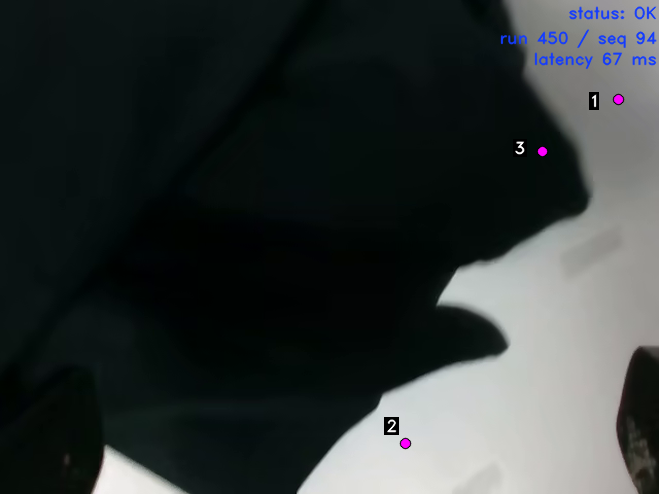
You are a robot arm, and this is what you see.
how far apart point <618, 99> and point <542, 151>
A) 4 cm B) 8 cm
A) 4 cm
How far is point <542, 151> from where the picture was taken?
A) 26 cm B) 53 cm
A) 26 cm
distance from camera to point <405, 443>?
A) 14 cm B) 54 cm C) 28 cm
C) 28 cm
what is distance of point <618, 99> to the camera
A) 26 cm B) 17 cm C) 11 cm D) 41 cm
A) 26 cm
